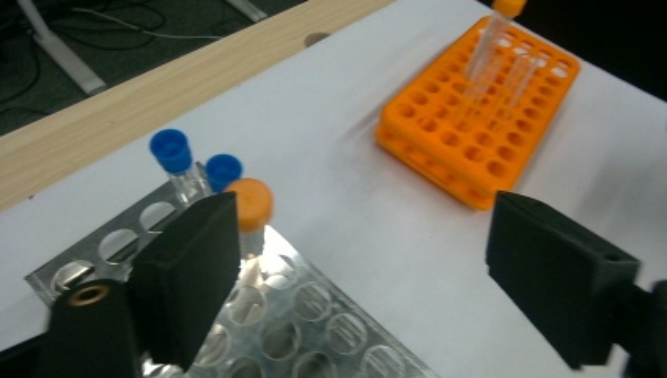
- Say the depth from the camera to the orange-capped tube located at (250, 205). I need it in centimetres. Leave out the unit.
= 13.8
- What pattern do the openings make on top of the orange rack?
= A grid of round holes
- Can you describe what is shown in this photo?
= A black two-fingered gripper is held over a white tabletop with a light wood edge. At the lower left is a clear and silvery rack with round holes, holding tubes with blue and orange caps. An orange rack holding clear tubes sits farther back on the right, and cables lie on the dark floor beyond the table.
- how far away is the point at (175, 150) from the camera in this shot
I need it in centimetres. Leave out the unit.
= 15.3
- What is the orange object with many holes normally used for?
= Holding test tubes upright
